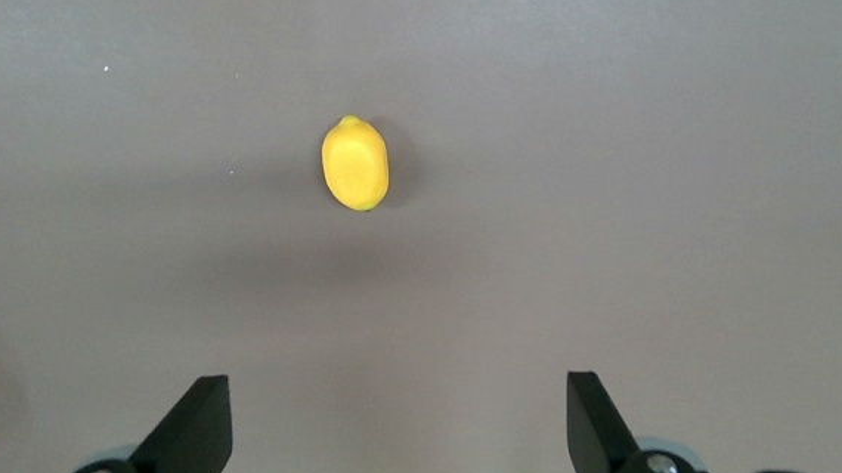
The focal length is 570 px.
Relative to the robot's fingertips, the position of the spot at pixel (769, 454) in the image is lower.
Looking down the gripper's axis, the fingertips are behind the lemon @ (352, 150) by 365 mm.
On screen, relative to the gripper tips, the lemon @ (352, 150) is higher.
